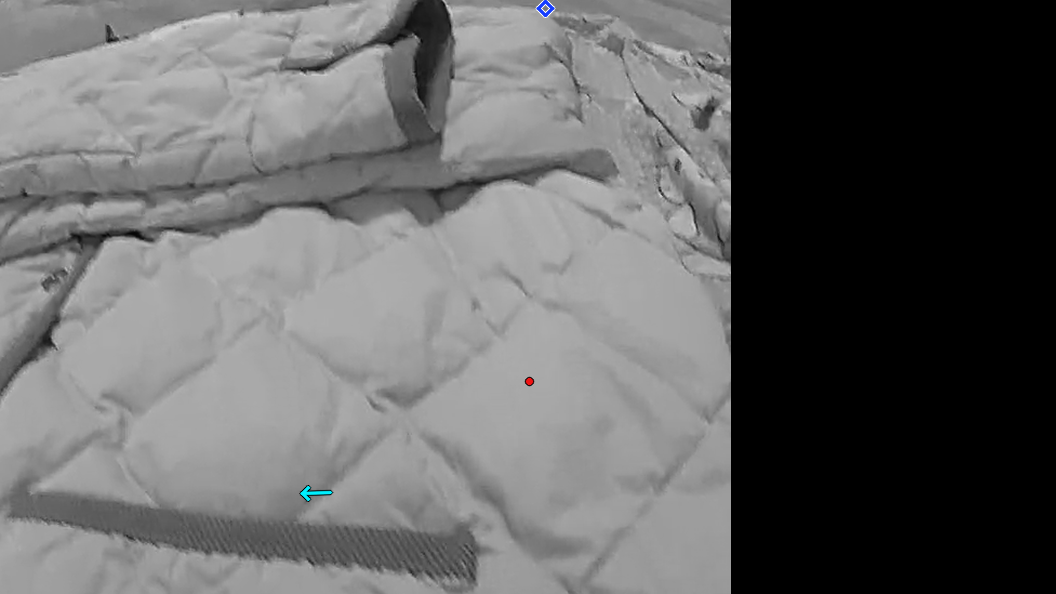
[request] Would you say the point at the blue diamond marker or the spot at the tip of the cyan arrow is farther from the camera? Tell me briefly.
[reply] Probably the point at the blue diamond marker.
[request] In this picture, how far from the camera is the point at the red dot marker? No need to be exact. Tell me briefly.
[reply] Roughly 20 centimetres from the viewpoint.
